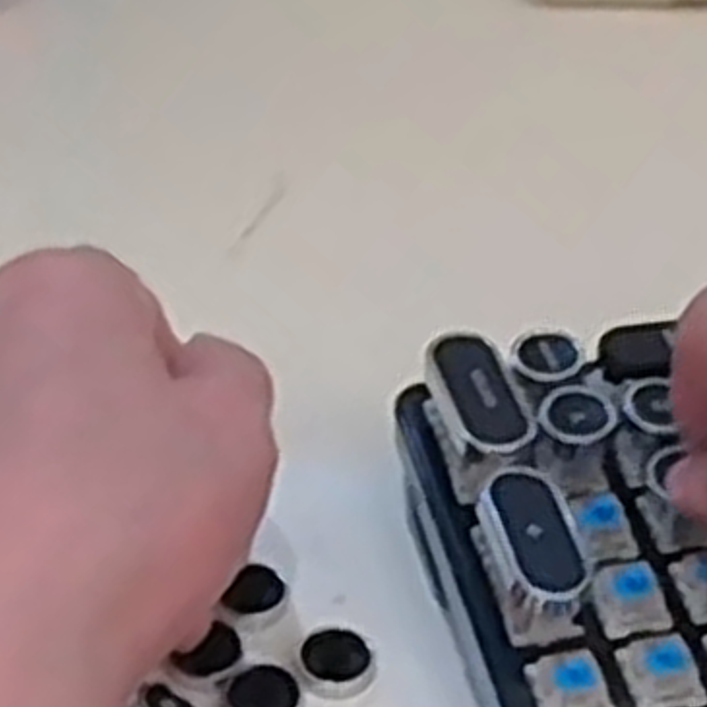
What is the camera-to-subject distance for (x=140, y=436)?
25.0cm

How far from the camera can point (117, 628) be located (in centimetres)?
23.0

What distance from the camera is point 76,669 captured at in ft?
0.726

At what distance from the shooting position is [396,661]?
1.072 feet

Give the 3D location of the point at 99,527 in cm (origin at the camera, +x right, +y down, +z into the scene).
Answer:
(-3.9, 2.7, 23.6)

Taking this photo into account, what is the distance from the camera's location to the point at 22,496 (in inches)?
9.33

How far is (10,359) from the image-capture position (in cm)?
26.4

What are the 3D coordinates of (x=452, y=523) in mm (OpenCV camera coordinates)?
(21, 37, 329)

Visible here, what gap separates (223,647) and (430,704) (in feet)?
0.150

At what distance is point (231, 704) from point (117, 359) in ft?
0.294

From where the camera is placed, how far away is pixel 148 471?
0.245 m

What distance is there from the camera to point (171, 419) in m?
0.256

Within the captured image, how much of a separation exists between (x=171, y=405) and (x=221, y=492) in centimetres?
1.8

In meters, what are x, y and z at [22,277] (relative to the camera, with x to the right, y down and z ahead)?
(-0.060, -0.014, 0.283)

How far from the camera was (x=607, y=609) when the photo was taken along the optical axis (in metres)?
0.309
